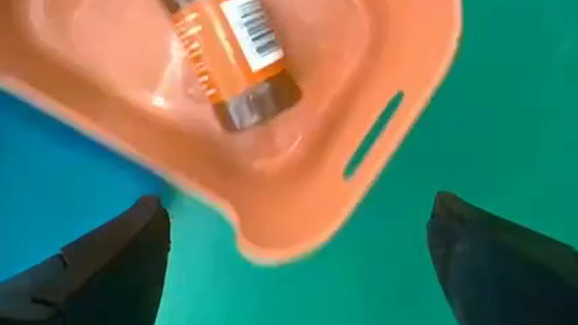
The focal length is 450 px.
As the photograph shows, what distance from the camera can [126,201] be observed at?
260mm

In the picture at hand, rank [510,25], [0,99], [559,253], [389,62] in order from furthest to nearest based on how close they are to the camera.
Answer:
[510,25] > [389,62] > [0,99] > [559,253]

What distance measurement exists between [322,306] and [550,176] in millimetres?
159

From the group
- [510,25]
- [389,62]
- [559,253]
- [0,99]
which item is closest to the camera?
[559,253]

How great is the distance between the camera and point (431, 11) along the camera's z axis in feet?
0.63

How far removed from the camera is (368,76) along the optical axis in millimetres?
238

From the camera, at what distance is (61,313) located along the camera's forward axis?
2.26 inches

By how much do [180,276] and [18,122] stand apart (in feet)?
0.45

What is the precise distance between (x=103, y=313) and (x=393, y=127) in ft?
0.47

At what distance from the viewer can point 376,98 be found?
0.22 metres

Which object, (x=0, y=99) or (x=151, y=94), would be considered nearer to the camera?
(x=0, y=99)

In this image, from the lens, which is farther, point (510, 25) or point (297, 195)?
point (510, 25)

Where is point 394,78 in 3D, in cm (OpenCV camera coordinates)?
(4.8, -3.8, 20.9)

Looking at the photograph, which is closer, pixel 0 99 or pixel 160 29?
pixel 0 99

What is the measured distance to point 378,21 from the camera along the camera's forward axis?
0.777 feet

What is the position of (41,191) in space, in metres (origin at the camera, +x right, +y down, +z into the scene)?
(-0.145, 0.017, 0.254)

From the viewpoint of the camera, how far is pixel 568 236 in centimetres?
29.2

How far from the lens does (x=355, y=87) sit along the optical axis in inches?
9.58

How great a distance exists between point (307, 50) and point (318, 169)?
65 mm

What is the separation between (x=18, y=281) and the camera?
0.06 meters

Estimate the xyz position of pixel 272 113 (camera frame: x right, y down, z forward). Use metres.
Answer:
(-0.008, -0.023, 0.216)

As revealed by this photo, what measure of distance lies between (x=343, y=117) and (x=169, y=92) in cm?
9.6

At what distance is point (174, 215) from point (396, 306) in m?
0.15
